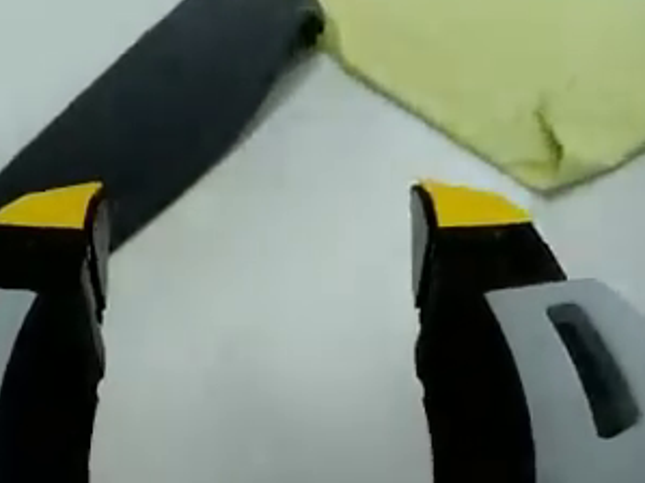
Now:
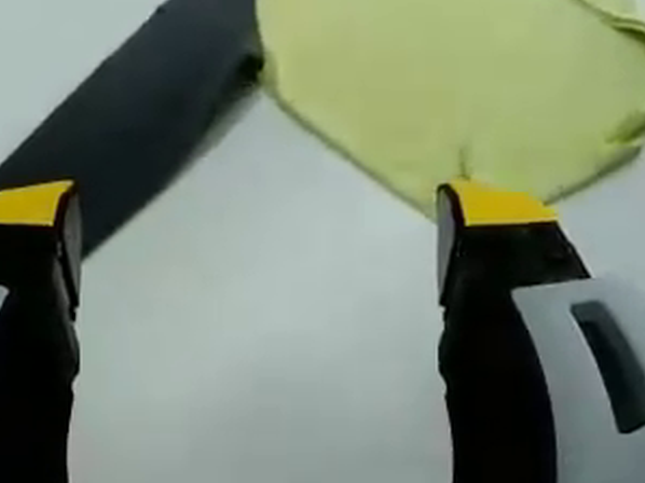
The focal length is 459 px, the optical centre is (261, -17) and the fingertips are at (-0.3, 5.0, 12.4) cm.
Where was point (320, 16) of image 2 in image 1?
out of view
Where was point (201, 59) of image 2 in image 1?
[255, 26]
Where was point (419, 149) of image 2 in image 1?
[489, 110]
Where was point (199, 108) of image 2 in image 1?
[255, 76]
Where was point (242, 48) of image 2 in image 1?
[300, 11]
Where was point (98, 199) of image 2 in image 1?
[145, 177]
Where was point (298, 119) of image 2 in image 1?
[365, 81]
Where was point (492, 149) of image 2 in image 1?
[563, 107]
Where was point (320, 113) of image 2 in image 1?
[385, 75]
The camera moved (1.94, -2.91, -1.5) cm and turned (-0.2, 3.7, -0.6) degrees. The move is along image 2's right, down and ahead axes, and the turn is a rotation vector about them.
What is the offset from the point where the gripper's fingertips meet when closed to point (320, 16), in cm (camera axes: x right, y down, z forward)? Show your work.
Same point in image 1: out of view, so can't triangulate
Depth ≈ 37.1 cm
Right of the camera = (x − centre x) × depth ÷ focal length = (320 − 261) × 37.1 ÷ 459 = 4.8 cm
Down from the camera = (y − centre y) × depth ÷ focal length = (16 − (-17)) × 37.1 ÷ 459 = 2.7 cm
From the fingertips = (right, down, depth) − fingertips = (4.8, 2.7, 37.1) − (-0.3, 5.0, 12.4) = (5.1, -2.3, 24.7) cm
Between the fingers? no
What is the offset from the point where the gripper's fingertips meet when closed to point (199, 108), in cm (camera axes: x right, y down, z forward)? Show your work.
Same point in image 1: (255, 76)
Lens distortion: too large to triangulate
Depth ≈ 28.7 cm
Right of the camera ≈ -4.0 cm
Down from the camera ≈ 8.1 cm
From the fingertips = (right, down, depth) − fingertips = (-4.0, 8.1, 28.7) − (-0.3, 5.0, 12.4) = (-3.7, 3.1, 16.3) cm
Between the fingers? no
